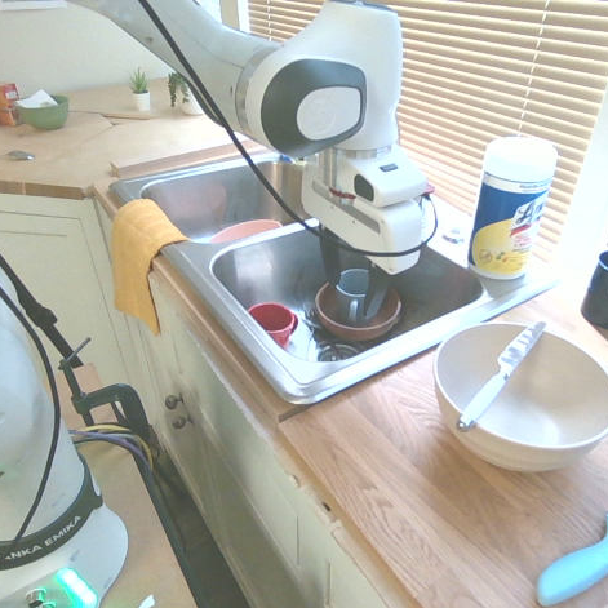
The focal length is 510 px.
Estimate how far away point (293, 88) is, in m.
0.43
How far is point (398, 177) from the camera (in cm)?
52.1
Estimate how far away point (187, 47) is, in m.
0.47
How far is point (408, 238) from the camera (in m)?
0.54
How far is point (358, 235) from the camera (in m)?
0.59
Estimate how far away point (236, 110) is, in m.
0.48
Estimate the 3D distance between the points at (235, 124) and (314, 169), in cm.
14.9
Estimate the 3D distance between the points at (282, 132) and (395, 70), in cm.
13.7
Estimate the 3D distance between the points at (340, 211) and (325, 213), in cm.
3.5
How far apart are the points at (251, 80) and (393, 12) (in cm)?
14.8
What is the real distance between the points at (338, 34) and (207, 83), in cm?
13.9
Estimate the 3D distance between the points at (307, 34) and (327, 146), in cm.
9.7
